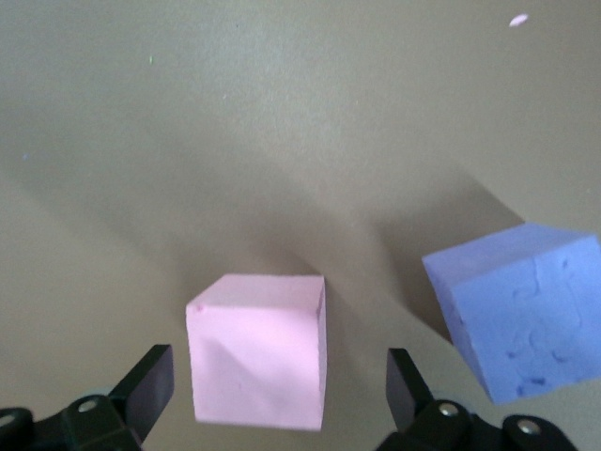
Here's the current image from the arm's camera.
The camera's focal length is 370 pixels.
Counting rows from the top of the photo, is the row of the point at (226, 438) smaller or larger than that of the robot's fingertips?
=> larger
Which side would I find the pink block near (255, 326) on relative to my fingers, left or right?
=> left
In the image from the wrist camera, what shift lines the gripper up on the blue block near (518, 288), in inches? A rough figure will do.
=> right: 4 inches, up: 1 inch
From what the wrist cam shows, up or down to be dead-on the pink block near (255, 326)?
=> up
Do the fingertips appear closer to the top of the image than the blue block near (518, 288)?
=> no
